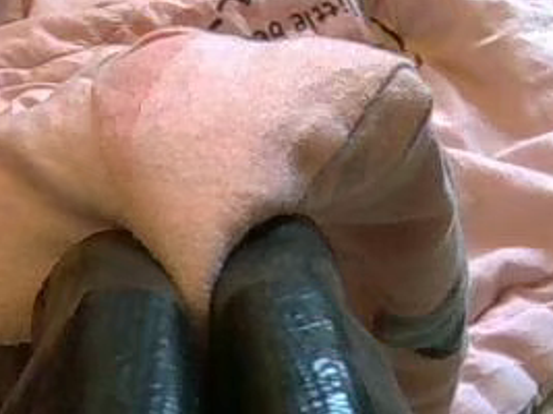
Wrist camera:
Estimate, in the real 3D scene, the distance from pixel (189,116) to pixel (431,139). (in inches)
1.2 inches
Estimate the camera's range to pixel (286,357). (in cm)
6.4 centimetres
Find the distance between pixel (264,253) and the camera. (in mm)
78 millimetres
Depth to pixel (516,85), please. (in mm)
530 millimetres
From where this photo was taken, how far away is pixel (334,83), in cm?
9.1 centimetres
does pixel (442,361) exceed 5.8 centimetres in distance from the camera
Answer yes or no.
yes
